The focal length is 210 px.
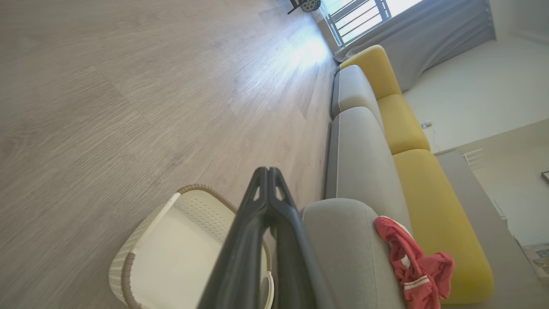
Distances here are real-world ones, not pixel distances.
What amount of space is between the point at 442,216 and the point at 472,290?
0.41 metres

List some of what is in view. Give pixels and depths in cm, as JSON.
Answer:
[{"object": "white wall", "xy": [472, 86], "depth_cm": 243.9}]

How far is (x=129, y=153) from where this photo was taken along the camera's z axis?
0.48 metres

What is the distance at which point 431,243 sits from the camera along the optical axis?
119.4cm

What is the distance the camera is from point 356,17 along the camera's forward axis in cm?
329.4

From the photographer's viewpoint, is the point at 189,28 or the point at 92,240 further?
the point at 189,28

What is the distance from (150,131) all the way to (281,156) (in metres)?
0.61

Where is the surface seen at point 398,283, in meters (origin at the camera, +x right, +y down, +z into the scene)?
(0.336, 0.364, 0.543)

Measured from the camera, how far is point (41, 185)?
34.4cm

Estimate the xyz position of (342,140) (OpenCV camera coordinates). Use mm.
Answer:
(489, -48, 1475)

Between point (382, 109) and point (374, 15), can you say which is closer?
point (382, 109)

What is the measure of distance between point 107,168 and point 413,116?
262.8 cm

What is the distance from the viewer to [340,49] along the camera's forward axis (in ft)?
10.98

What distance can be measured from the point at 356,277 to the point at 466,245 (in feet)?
3.50

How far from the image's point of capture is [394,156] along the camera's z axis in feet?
6.23

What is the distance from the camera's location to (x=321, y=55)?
2674 millimetres

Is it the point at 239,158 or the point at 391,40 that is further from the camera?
the point at 391,40

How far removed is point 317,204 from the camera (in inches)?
30.67
